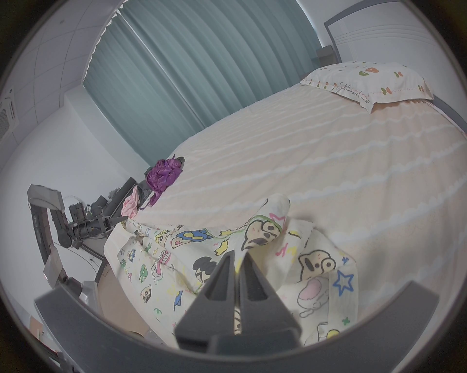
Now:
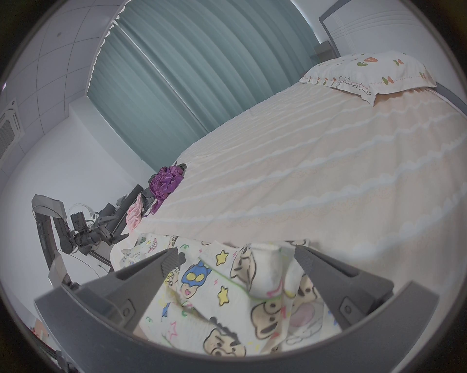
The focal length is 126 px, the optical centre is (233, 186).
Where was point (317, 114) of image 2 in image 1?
[318, 116]
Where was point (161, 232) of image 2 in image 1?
[163, 222]
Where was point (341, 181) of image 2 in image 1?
[339, 177]
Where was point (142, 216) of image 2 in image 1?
[138, 208]
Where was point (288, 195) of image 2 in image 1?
[293, 188]
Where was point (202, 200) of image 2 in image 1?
[206, 192]
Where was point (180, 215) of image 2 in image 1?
[183, 207]
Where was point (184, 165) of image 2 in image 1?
[182, 159]
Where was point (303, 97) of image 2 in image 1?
[303, 99]
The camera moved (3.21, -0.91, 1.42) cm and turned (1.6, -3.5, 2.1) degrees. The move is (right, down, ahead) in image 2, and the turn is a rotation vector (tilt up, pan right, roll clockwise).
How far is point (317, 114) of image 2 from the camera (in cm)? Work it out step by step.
Same point in image 1: (318, 116)
Lens distortion: too large to triangulate
Estimated depth ≈ 29.0 cm
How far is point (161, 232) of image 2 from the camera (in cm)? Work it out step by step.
Same point in image 1: (163, 222)
Lens distortion: too large to triangulate
Estimated depth ≈ 36.5 cm
